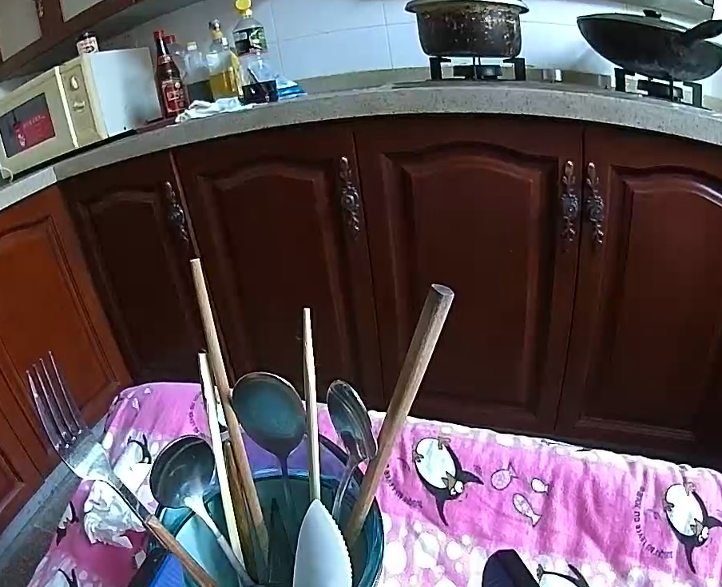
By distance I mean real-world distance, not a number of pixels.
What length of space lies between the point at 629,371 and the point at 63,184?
1400 mm

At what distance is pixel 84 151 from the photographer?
125.7cm

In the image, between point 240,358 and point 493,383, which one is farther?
point 240,358

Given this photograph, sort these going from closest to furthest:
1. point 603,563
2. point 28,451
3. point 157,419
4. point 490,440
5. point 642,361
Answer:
1. point 603,563
2. point 490,440
3. point 157,419
4. point 642,361
5. point 28,451

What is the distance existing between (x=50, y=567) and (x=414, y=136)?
820mm

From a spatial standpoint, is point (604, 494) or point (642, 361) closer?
point (604, 494)

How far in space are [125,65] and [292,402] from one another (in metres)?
1.490

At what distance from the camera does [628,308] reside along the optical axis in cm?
84.8

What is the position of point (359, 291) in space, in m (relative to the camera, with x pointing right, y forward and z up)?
(-0.004, 1.024, 0.005)

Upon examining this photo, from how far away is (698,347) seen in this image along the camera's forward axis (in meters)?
0.821

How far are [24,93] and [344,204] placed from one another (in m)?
1.131

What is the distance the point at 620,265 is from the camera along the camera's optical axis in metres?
0.822

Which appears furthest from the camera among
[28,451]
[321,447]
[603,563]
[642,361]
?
[28,451]

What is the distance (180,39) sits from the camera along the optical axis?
125.2cm

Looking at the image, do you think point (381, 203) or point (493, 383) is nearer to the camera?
point (381, 203)

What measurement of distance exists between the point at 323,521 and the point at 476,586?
0.557 ft

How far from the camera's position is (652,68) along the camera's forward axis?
82.0 cm

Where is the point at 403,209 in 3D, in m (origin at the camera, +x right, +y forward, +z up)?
(0.080, 0.916, 0.160)

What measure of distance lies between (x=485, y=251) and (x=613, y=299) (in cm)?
26.1

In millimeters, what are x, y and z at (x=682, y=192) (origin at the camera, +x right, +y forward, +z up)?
(554, 724, 216)

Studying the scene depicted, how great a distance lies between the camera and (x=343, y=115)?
85.0 cm

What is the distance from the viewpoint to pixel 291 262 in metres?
1.042

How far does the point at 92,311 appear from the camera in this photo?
48.75 inches
